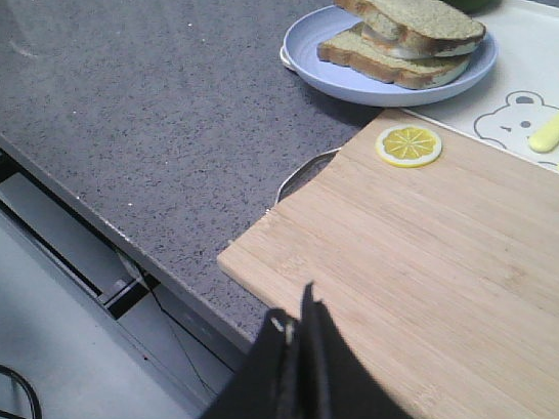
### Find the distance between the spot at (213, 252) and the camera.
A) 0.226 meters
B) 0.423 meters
B

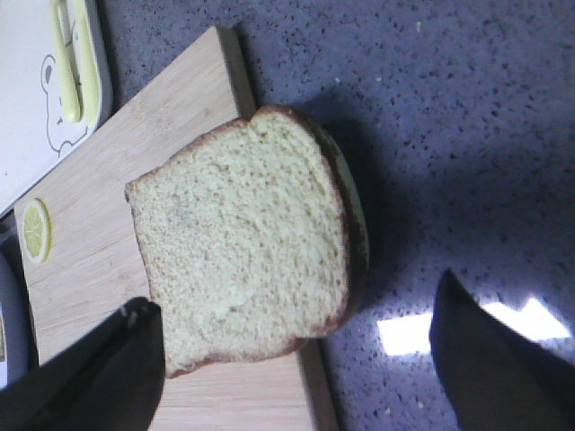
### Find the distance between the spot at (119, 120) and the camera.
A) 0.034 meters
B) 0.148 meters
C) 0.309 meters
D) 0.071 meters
C

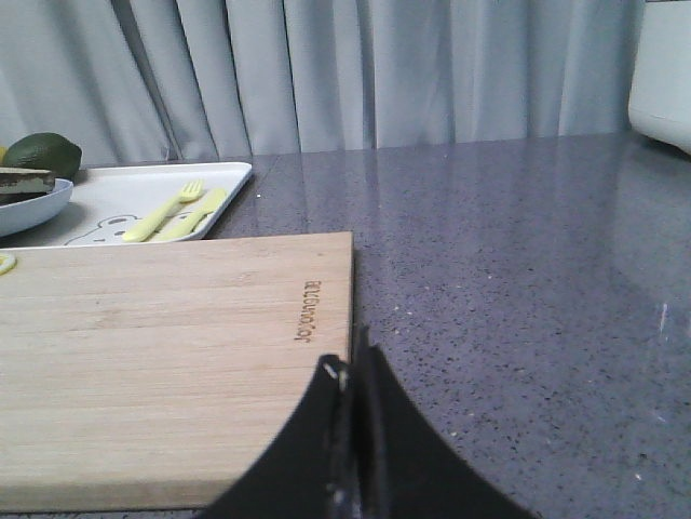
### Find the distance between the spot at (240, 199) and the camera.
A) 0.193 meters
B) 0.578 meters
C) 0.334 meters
B

